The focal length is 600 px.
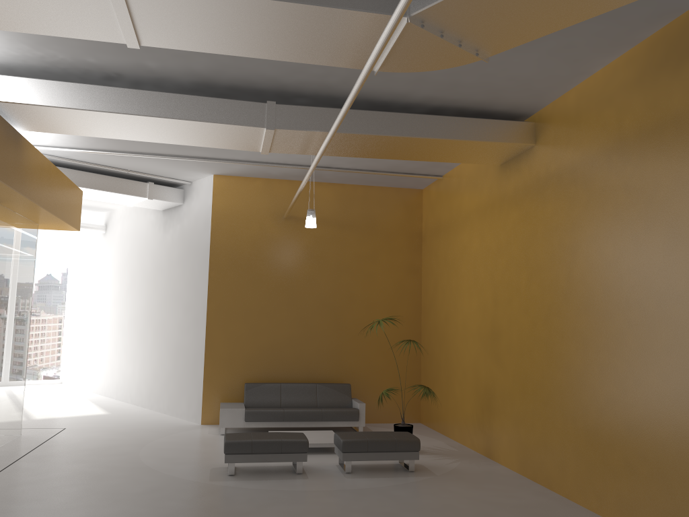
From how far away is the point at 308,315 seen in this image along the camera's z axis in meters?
11.1

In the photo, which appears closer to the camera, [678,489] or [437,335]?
[678,489]

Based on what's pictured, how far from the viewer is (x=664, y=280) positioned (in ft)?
16.9

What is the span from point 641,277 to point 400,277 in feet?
20.6

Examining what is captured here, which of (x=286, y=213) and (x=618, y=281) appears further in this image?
(x=286, y=213)

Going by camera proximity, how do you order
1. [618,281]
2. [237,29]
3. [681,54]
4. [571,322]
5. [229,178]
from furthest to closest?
[229,178] > [571,322] > [618,281] > [681,54] > [237,29]

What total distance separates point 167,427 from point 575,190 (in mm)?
7569

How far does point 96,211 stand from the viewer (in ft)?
49.5

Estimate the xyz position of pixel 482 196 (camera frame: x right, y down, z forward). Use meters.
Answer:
(2.07, -0.93, 8.97)

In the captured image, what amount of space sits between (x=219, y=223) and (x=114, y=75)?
4516 mm

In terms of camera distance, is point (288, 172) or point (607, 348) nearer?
point (607, 348)

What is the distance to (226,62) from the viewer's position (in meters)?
6.24

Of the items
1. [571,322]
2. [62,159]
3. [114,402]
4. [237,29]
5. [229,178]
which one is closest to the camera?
[237,29]

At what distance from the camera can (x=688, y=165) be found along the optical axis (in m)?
4.94

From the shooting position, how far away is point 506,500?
20.7 ft

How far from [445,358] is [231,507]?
523 centimetres

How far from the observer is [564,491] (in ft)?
21.3

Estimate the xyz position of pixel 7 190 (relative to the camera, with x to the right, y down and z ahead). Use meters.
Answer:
(-3.99, -0.80, 7.07)

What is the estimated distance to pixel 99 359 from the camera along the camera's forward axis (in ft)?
47.7

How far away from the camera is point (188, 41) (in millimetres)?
4955

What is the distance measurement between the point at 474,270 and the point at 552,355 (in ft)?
8.21

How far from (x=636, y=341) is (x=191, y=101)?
5.20 meters

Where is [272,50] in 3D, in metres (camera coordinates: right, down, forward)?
(-0.61, -1.77, 5.08)
